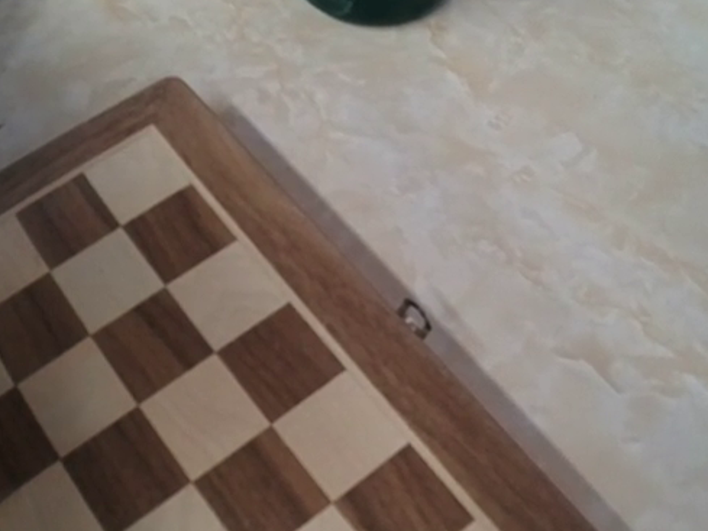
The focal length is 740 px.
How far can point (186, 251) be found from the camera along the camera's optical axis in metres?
0.253

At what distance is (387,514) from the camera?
0.211m

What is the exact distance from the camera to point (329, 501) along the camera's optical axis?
0.696ft

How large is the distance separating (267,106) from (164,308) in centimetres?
11.6

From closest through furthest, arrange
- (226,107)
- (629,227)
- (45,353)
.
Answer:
1. (45,353)
2. (629,227)
3. (226,107)

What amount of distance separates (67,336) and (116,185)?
0.061 meters

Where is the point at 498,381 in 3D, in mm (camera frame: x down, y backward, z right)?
(41, -258, 51)

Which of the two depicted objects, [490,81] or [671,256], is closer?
[671,256]

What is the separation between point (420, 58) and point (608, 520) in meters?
0.214

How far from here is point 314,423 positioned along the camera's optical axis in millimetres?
224

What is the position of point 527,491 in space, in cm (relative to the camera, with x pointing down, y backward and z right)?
(6.8, -21.5, 5.3)

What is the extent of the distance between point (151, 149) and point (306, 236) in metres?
0.071

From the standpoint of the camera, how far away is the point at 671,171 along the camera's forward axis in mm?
306

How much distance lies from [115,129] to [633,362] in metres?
0.216

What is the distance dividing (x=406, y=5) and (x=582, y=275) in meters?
0.150

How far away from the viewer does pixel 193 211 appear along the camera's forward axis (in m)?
0.261

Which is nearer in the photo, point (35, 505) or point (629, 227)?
point (35, 505)

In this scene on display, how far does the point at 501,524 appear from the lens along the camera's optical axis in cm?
21.0

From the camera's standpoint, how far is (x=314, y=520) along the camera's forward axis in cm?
20.9

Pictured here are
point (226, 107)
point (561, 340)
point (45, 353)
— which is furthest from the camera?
point (226, 107)

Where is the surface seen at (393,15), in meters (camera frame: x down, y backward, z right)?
(-0.117, -0.336, 0.018)

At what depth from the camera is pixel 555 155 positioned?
30.8 centimetres
